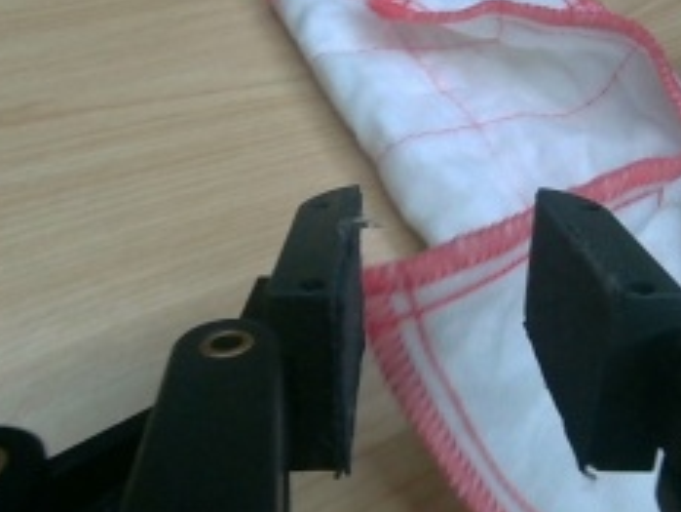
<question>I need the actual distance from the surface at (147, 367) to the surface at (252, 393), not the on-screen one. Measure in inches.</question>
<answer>4.1</answer>
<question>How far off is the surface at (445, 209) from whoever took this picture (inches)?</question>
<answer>7.4</answer>
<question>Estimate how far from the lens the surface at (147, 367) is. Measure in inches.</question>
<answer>6.4</answer>
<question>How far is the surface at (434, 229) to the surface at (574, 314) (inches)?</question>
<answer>4.2</answer>
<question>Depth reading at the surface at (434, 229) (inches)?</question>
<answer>7.4</answer>
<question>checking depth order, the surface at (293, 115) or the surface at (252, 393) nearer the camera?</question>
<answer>surface at (252, 393)</answer>
